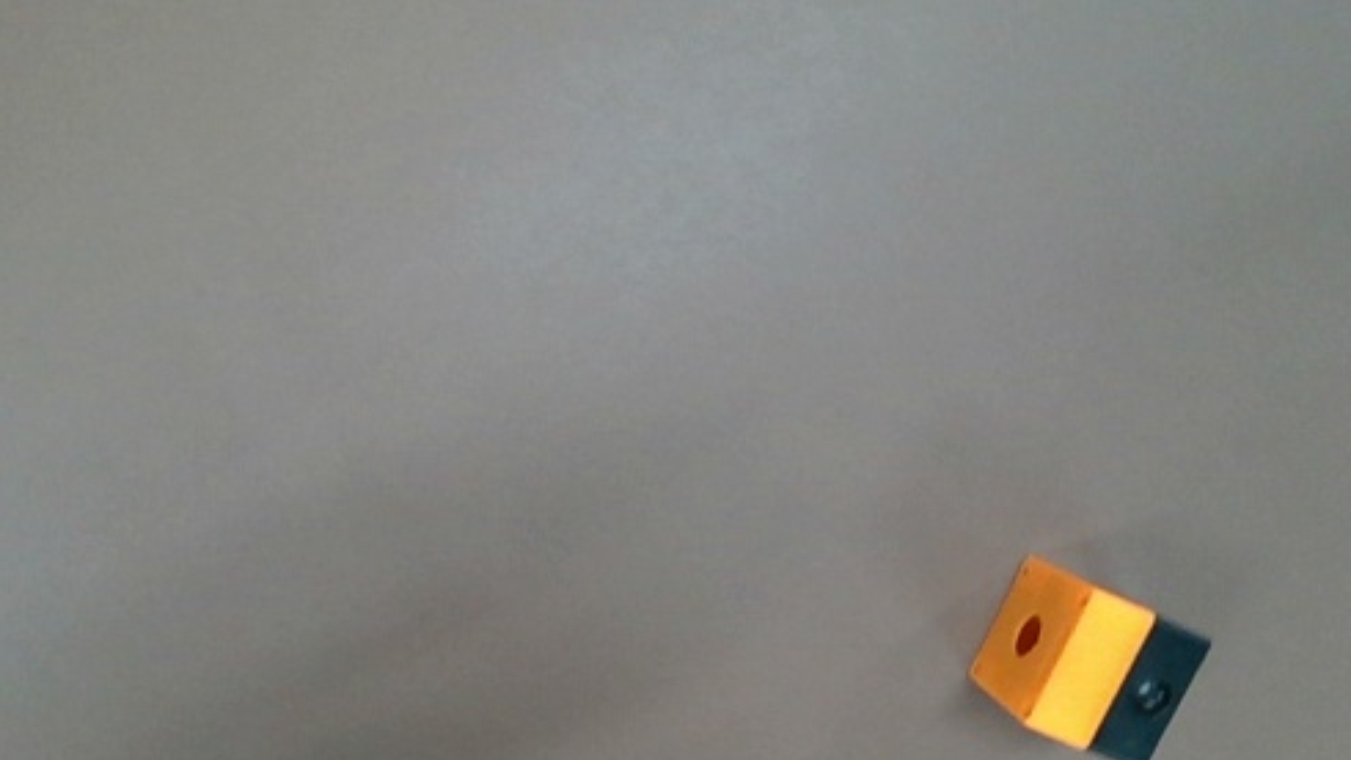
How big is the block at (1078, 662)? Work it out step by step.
Physical size ≈ 9.2 cm
Edges: (993, 620), (1173, 710)
Size in the image = √((1173 - 993)² + (710 - 620)²) = 201 px
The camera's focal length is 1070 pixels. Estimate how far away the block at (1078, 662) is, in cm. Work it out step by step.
Depth = focal length × physical size / size in the image = 1070 × 9.2 / 201 = 49.0 cm
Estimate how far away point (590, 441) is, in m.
0.525
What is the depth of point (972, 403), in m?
0.531
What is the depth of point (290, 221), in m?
0.496
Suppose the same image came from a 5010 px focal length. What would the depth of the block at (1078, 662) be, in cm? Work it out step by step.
Depth = focal length × physical size / size in the image = 5010 × 9.2 / 201 = 229.3 cm
